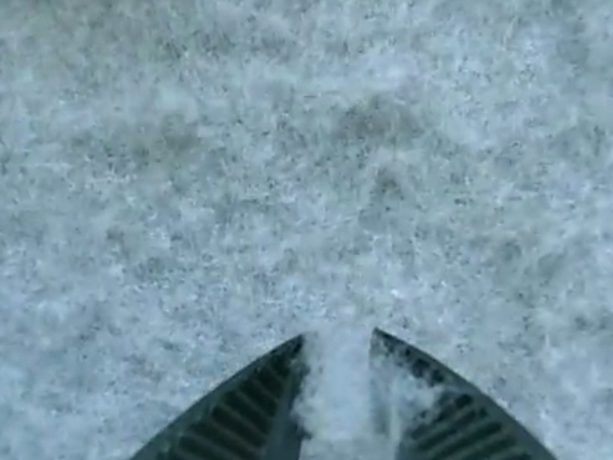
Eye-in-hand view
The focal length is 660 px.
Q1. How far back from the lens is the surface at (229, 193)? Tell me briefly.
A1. The scene depth at the surface at (229, 193) is 140 mm.

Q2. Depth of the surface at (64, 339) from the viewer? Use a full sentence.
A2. The surface at (64, 339) has a depth from the camera of 140 mm.

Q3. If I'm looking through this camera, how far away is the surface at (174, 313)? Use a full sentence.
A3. The surface at (174, 313) lies at roughly 138 mm from the camera.

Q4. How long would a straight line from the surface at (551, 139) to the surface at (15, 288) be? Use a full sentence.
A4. A string stretched from the surface at (551, 139) to the surface at (15, 288) would measure 115 mm.

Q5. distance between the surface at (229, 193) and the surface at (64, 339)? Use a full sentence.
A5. Measured point to point, the surface at (229, 193) and the surface at (64, 339) are 45 mm apart.

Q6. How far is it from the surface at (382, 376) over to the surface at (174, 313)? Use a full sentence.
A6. distance from the surface at (382, 376) to the surface at (174, 313) is roughly 46 mm

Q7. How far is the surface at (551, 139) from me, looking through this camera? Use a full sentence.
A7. The camera is separated from the surface at (551, 139) by 134 mm.

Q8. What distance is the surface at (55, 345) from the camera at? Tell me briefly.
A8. The surface at (55, 345) is at a depth of 140 mm.

